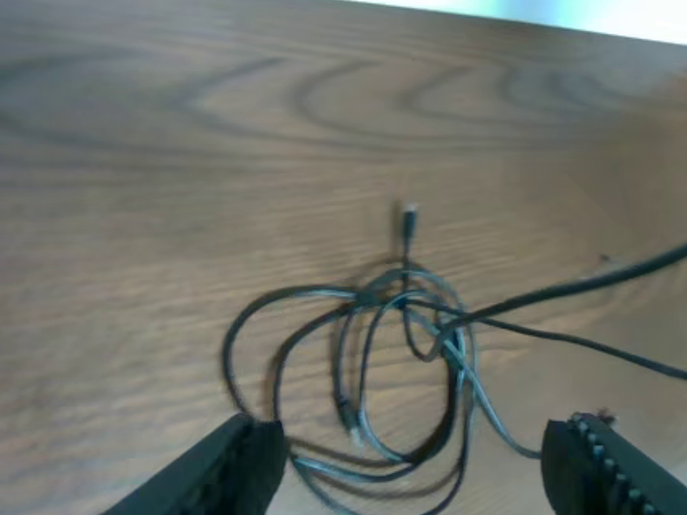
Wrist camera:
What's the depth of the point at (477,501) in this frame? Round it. 0.39 meters.
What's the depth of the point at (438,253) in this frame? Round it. 0.45 meters.
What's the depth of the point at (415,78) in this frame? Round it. 0.49 meters.
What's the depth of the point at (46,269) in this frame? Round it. 0.32 meters.
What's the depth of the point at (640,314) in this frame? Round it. 0.54 meters.
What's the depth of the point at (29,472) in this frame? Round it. 0.29 meters.
